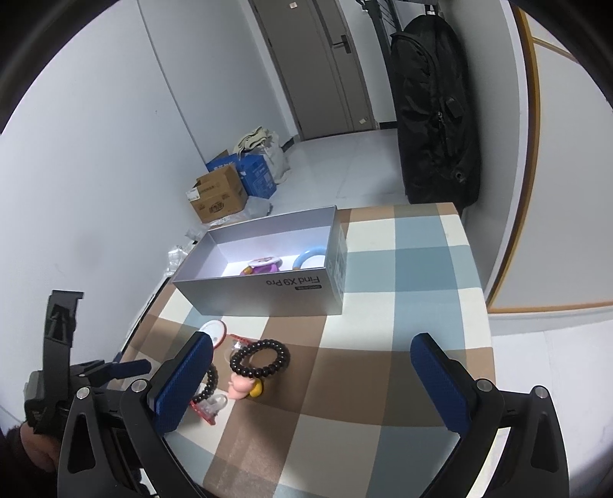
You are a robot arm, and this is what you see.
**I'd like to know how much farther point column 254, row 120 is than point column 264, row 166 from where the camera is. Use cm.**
Looks like 32.1 cm.

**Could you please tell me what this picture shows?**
It shows a black gripper with blue pads above a table with a checkered surface, where small trinkets and a beaded loop lie near an open box, with a grey door, more boxes and a black bag in the background.

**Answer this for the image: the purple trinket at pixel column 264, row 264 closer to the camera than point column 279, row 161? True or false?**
true

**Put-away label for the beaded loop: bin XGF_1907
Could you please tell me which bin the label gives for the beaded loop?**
The label gives bin XGF_1907 for the beaded loop.

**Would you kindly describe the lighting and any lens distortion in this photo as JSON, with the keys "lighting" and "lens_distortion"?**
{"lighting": "bright indoor light", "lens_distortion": "wide-angle view with dark curved corners at the top"}

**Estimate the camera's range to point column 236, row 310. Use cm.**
I'd estimate 25.0 cm.

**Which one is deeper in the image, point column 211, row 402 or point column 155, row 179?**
That's point column 155, row 179.

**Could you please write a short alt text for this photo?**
A gripper reaches over a checkered table holding an open box and several small trinkets.

